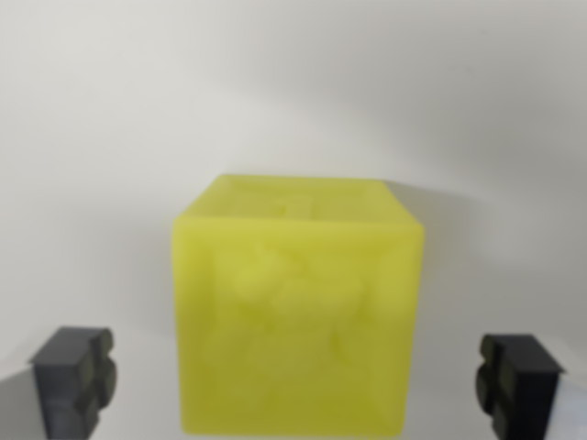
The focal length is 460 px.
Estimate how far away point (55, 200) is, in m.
0.156
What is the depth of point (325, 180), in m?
0.145
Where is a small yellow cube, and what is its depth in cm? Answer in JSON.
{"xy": [296, 270], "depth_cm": 9.9}
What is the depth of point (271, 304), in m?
0.101
